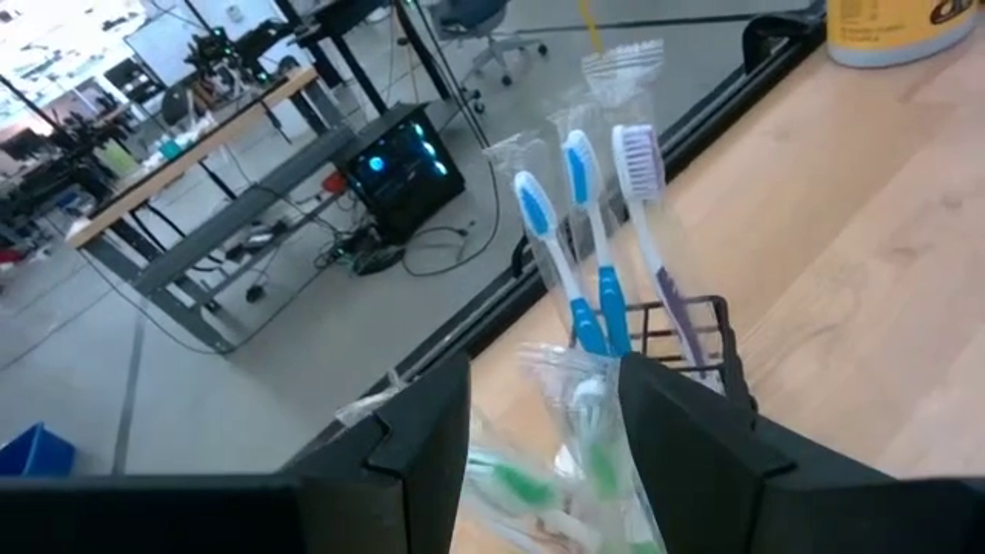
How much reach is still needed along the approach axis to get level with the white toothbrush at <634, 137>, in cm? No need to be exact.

9 cm

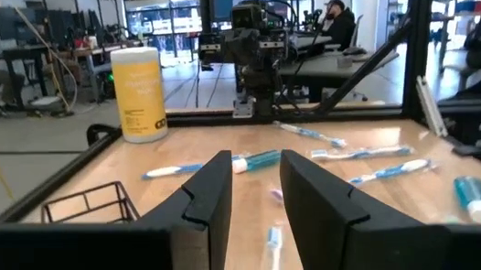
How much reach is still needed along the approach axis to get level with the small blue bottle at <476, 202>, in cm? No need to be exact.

21 cm

